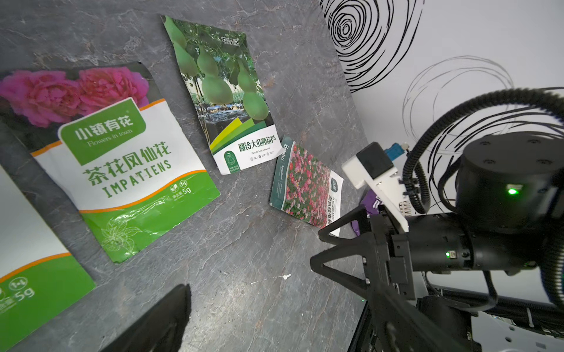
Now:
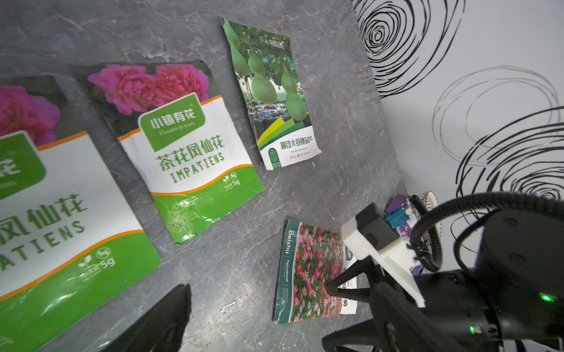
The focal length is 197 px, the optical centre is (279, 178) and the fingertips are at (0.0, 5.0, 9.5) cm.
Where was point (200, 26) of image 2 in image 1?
[136, 25]
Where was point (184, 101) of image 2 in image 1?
[118, 107]
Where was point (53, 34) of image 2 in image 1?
out of view
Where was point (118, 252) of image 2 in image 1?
[38, 281]
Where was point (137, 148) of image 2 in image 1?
[57, 163]
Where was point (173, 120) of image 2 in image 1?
[105, 129]
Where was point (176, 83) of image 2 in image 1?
[106, 88]
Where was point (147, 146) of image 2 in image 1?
[70, 160]
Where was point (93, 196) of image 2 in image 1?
[2, 222]
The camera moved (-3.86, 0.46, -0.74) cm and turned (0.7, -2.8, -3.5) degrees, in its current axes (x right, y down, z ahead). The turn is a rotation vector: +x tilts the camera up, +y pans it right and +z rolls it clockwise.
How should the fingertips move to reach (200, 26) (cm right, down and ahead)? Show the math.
Match in image 1: (136, 25)
Lens distortion: small
With the camera's turn undone = (136, 25) rotated by (-0.7, 2.8, 3.5) degrees = (160, 26)
Parallax in x = 160 - 200 = -40 px
Pixels from centre = 160 - 279 = -119 px
Depth = (focal length * move right - pixels from centre * move ahead) / parallax = (197 * (-3.86) - (-119) * (-0.74)) / (-40) = (-760.42 - 88.06) / (-40) = -848.48 / (-40) = 21.2 cm
Right of the camera: about -8.6 cm
Down from the camera: about -15.3 cm
From the fingertips = (right, down, depth) - fingertips = (-8.6, -15.3, 21.2) - (0.0, 5.0, 9.5) = (-8.6, -20.3, 11.7) cm
Is that point where the fingertips would close? no
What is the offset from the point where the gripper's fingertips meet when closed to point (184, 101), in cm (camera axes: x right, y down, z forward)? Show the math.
Match in image 1: (118, 107)
Lens distortion: small
With the camera's turn undone = (118, 107) rotated by (-0.7, 2.8, 3.5) degrees = (138, 103)
Parallax in x = 138 - 184 = -46 px
Pixels from centre = 138 - 279 = -141 px
Depth = (focal length * move right - pixels from centre * move ahead) / parallax = (197 * (-3.86) - (-141) * (-0.74)) / (-46) = (-760.42 - 104.34) / (-46) = -864.76 / (-46) = 18.8 cm
Right of the camera: about -9.1 cm
Down from the camera: about -6.8 cm
From the fingertips = (right, down, depth) - fingertips = (-9.1, -6.8, 18.8) - (0.0, 5.0, 9.5) = (-9.1, -11.8, 9.3) cm
Is that point where the fingertips would close? no
